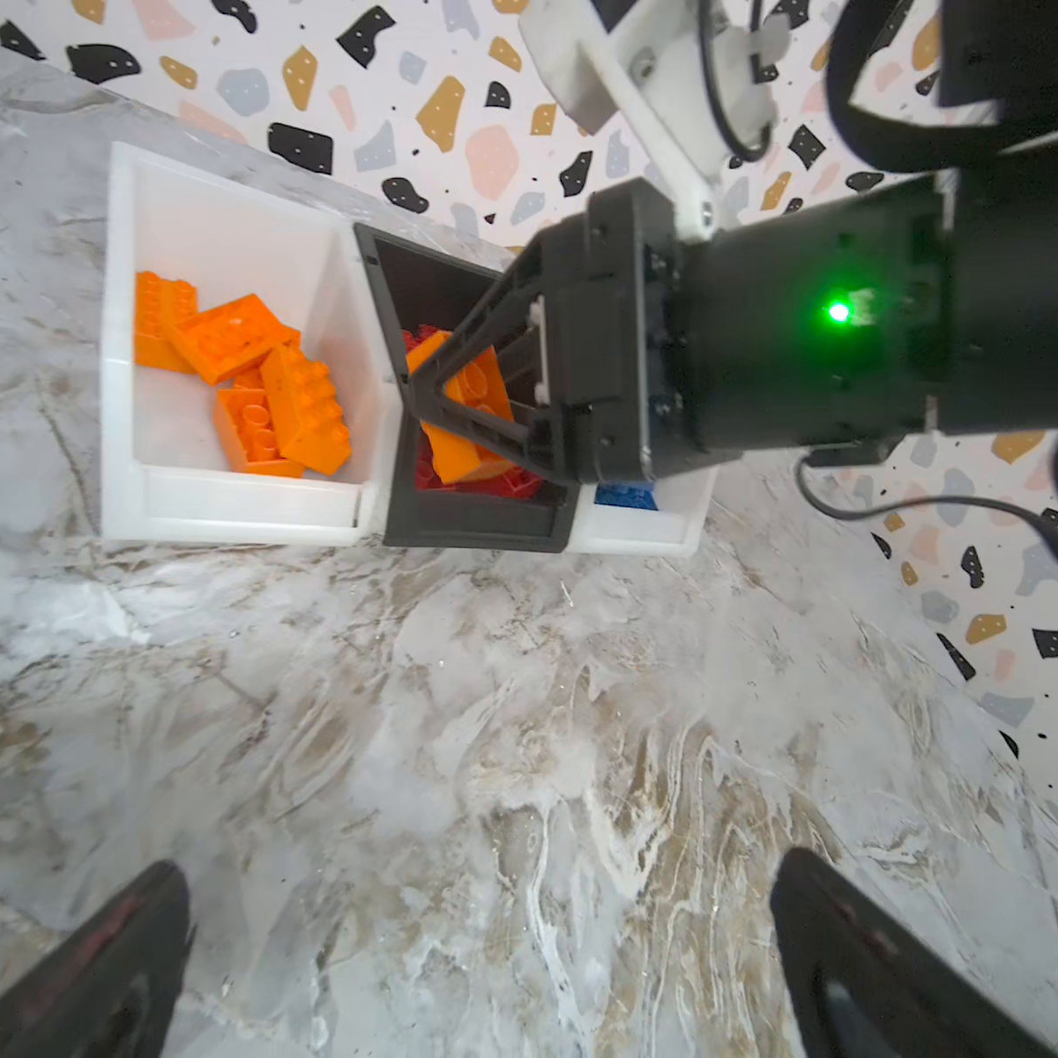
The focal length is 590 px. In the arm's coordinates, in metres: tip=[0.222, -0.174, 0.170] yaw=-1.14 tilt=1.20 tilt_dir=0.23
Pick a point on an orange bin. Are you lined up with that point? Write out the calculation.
Orange bin: pixel (120, 367)
Where the gripper would land if lowered vertically: (250, 1000)
Offset right in the image ≈ -0.105 m
Offset up in the image ≈ 0.174 m
Image right, in the arm's axes = (cos(yaw), sin(yaw)) = (cos(-1.14), sin(-1.14)) = (0.418, -0.909)
Image up, in the arm's axes = (-sin(yaw), cos(yaw)) = (0.909, 0.418)
Move = offset right * image right + offset up * image up = -0.105 * (0.418, -0.909) + 0.174 * (0.909, 0.418) = (0.114, 0.168) m
Target = tip + move = (0.222, -0.174) + (0.114, 0.168) = (0.336, -0.006) m
Distance to move = sqrt(0.114^2 + 0.168^2) = 0.203 m
Lined up (within 0.02 m)? 0.203 >= 0.02, so no
